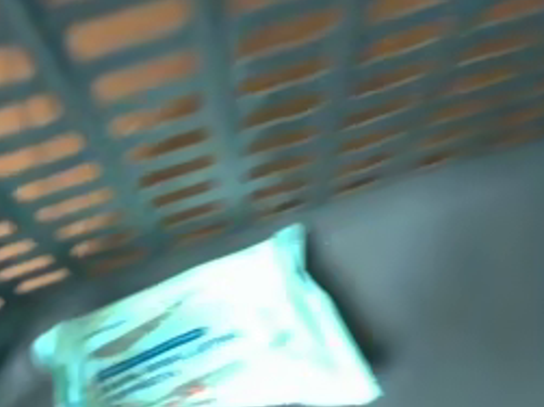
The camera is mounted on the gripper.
Operator: Ranking pixel <120, 156> and pixel <495, 308> by distance from the camera, which comes out farther?
Robot: It's pixel <495, 308>.
Operator: How far from pixel <391, 72> is pixel <521, 224>?
Robot: Close to 14.7 centimetres.
Operator: Tell me how far into the scene pixel <120, 94> sits, measured from the camera.
Robot: 16.9 centimetres from the camera.
Operator: Is pixel <9, 204> further back in the scene than pixel <9, 250>? True or false?
Robot: False
